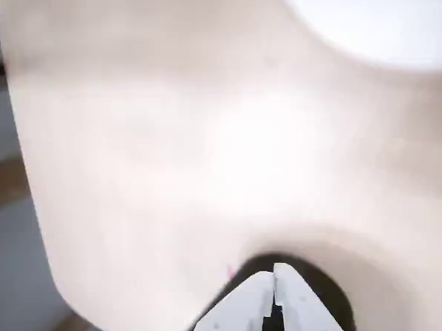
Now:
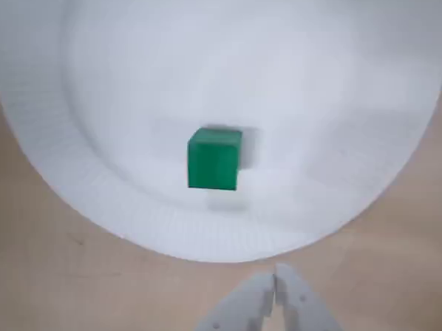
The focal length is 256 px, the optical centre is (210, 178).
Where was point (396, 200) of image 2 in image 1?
out of view
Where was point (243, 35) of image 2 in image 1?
out of view
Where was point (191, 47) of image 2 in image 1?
out of view
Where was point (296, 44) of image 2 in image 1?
out of view
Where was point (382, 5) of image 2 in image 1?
out of view
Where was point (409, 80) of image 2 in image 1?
out of view
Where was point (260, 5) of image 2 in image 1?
out of view
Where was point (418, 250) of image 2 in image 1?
out of view
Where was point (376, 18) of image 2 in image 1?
out of view
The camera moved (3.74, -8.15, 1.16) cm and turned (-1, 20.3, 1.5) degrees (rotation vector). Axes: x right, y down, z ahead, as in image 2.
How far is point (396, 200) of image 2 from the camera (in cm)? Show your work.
Same point in image 1: out of view, so can't triangulate
Depth by eye ≈ 12.7 cm
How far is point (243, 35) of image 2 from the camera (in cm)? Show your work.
Same point in image 1: out of view, so can't triangulate
Depth by eye ≈ 10.3 cm
